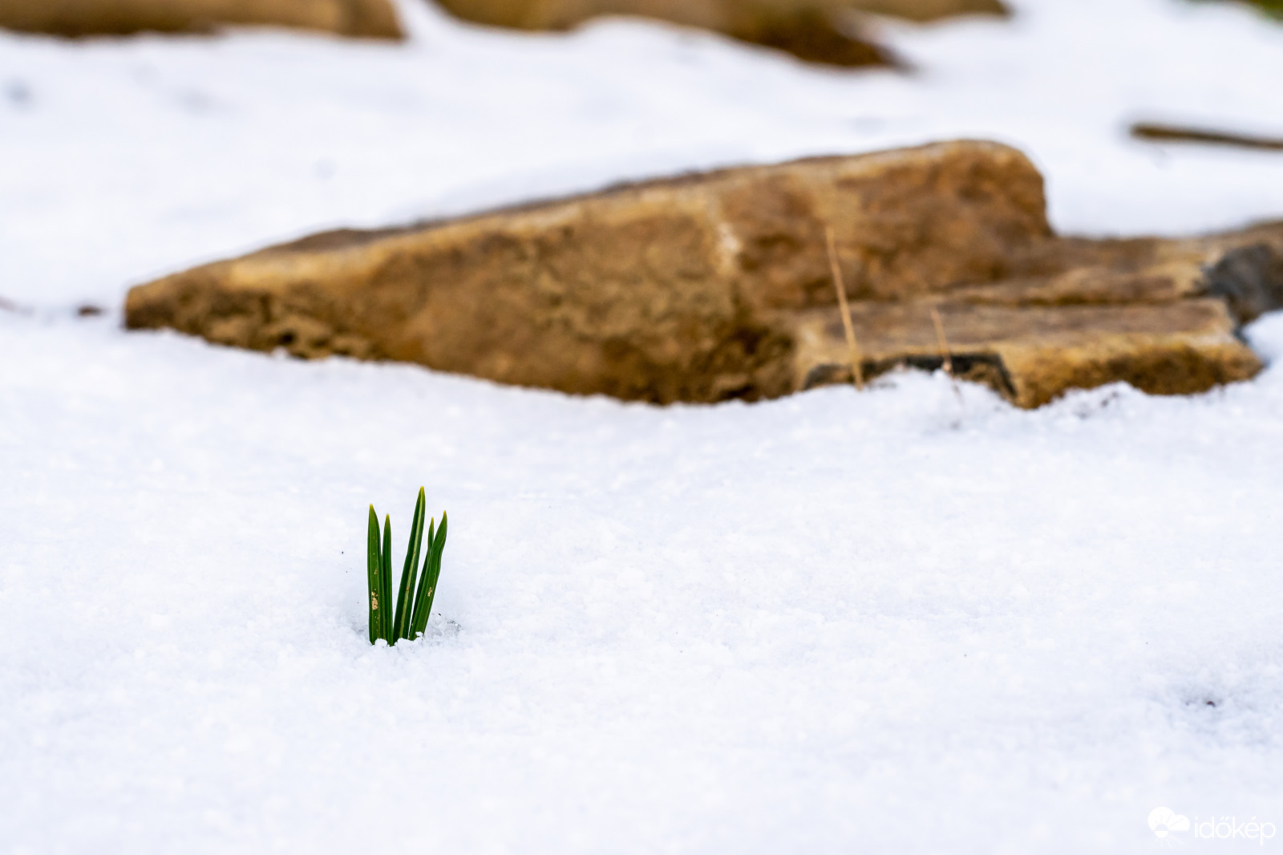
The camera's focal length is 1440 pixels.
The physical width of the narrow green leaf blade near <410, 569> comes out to 0.5 cm.
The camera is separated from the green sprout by 46.0 cm.
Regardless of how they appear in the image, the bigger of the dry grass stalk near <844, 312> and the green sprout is the dry grass stalk.
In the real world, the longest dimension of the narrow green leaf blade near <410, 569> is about 4.8 cm.
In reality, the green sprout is 2.2 cm wide.
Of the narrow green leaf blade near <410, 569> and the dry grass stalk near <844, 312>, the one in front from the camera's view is the narrow green leaf blade.
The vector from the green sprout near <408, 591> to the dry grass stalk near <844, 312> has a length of 26.6 cm.
